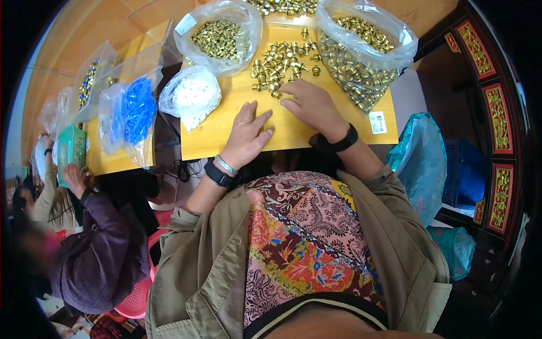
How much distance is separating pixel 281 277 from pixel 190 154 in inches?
15.06

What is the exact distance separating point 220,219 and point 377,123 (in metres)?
0.435

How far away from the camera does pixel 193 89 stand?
0.350 meters

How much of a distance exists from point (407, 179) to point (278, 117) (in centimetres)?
68.4

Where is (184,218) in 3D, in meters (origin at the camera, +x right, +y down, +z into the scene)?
(-0.167, 0.089, 0.305)

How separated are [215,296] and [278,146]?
33.4cm

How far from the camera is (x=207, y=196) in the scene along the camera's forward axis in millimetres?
320

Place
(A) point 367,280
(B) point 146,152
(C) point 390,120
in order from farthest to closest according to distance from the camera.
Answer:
(B) point 146,152
(C) point 390,120
(A) point 367,280

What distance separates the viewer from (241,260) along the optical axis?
0.163 metres

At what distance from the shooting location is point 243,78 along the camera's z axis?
394 mm

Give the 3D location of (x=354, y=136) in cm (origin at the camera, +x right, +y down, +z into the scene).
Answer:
(16.3, -7.1, 29.8)

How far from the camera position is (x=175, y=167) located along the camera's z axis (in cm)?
89.9

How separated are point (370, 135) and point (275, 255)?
380 millimetres

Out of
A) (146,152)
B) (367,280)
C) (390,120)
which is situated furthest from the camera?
(146,152)

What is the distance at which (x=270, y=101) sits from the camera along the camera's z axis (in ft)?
1.321

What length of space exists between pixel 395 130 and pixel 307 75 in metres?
0.286

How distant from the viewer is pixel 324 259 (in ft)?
0.549

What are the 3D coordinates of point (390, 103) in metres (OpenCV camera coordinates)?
(0.346, -0.200, 0.372)

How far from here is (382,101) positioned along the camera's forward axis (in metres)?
0.371

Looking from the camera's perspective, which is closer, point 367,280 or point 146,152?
point 367,280

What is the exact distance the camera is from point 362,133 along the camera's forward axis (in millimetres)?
386

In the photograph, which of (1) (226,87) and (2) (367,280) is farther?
(1) (226,87)
